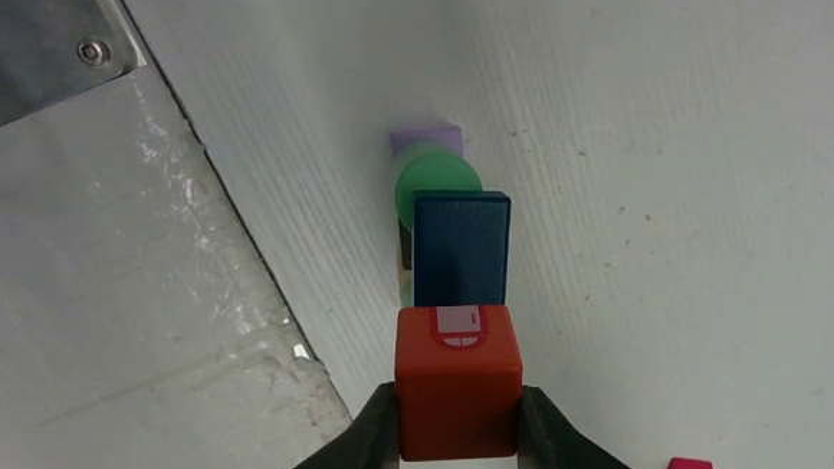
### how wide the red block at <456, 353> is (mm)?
About 30 mm

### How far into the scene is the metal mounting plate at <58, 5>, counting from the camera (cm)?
About 21.1 cm

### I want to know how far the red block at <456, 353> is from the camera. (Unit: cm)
About 13.7 cm

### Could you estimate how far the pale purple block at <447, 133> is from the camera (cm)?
About 24.9 cm

